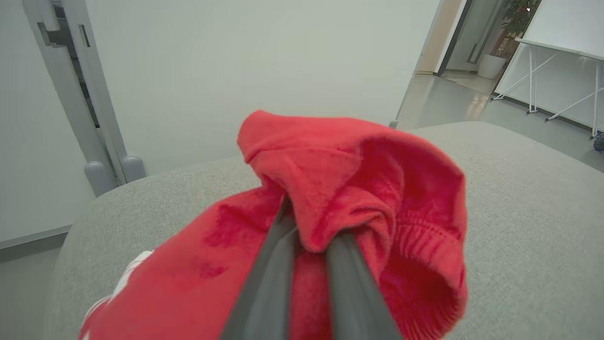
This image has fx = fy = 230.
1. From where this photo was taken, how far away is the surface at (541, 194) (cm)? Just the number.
37.6
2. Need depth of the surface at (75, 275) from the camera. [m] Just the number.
0.205
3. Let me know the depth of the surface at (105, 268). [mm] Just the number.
204
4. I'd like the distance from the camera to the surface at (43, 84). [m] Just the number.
0.380
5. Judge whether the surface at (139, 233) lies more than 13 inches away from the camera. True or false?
False.
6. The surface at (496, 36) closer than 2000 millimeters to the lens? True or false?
False.
